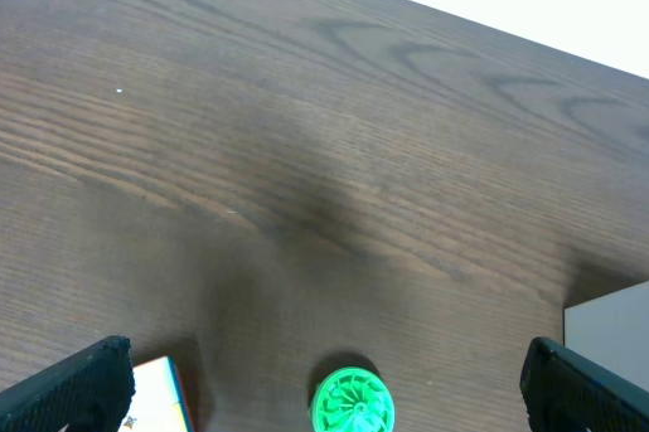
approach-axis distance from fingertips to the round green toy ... 4.1 inches
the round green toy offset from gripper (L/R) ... 0.8 inches right
